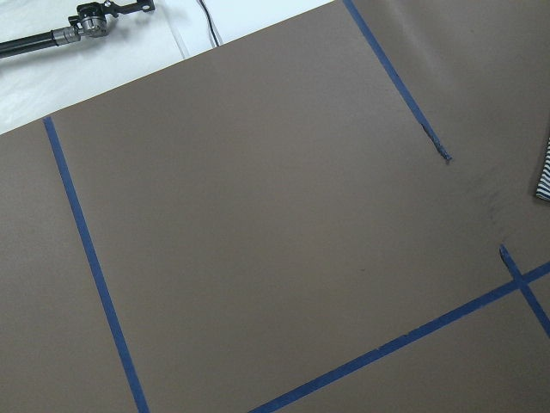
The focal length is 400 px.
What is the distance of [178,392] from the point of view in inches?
15.75

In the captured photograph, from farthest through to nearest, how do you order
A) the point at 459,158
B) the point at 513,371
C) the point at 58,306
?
the point at 459,158, the point at 58,306, the point at 513,371

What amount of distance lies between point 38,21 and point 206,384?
60.4 centimetres

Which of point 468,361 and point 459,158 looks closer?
point 468,361

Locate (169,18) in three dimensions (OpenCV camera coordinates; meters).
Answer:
(-0.167, -0.300, 0.630)

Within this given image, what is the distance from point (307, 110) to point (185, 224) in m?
0.196

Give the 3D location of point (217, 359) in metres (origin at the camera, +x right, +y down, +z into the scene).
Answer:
(-0.059, 0.153, 0.407)

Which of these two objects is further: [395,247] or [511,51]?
[511,51]

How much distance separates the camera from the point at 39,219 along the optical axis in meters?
0.451

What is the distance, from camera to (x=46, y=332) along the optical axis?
16.48 inches

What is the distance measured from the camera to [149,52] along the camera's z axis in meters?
0.614

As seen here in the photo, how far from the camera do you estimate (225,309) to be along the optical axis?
42.0cm

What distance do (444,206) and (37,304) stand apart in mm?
454

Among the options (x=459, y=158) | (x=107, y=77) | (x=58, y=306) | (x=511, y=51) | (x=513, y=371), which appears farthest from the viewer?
(x=107, y=77)

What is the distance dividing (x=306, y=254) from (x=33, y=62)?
52.1 cm

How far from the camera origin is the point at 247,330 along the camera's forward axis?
1.358 feet

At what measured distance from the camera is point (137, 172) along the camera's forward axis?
1.520ft

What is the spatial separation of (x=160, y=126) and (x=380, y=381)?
371mm

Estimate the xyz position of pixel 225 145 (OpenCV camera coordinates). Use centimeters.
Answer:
(-5.9, -7.4, 46.9)

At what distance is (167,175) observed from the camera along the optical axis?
462 millimetres

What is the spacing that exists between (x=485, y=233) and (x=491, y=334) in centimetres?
10.5

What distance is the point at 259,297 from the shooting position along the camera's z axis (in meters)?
0.422
